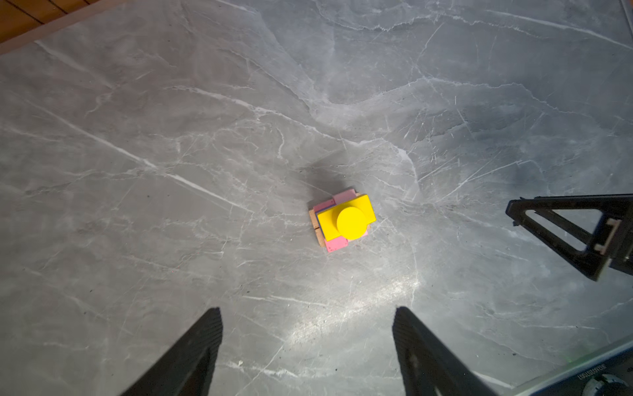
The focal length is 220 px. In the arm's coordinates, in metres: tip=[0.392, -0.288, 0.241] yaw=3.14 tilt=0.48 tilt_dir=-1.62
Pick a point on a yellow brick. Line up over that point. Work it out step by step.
Yellow brick: at (328, 225)
Going straight down, the gripper lands at: (302, 234)
Offset right in the image ≈ 0.029 m
Offset up in the image ≈ 0.021 m
Image right, in the arm's axes = (cos(yaw), sin(yaw)) = (cos(3.14), sin(3.14)) = (-1.000, 0.002)
Image up, in the arm's axes = (-sin(yaw), cos(yaw)) = (-0.002, -1.000)
Move = offset right × image right + offset up × image up = 0.029 × (-1.000, 0.002) + 0.021 × (-0.002, -1.000) = (-0.029, -0.021) m
Target = tip + move = (0.392, -0.288) + (-0.029, -0.021) = (0.363, -0.309) m
Distance to move = √((-0.029)² + (-0.021)²) = 0.036 m
Lined up before moving (within 0.02 m)? 0.036 ≥ 0.02, so no
